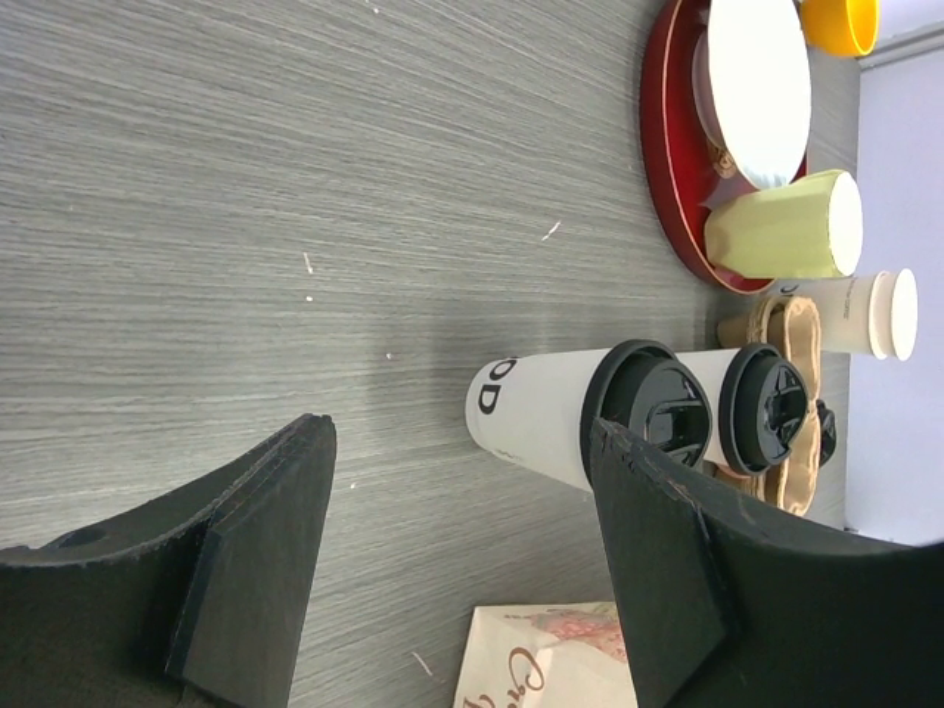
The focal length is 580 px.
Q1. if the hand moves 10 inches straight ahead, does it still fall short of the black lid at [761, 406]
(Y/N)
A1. N

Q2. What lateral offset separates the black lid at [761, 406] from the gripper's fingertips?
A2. Right 7.3 inches

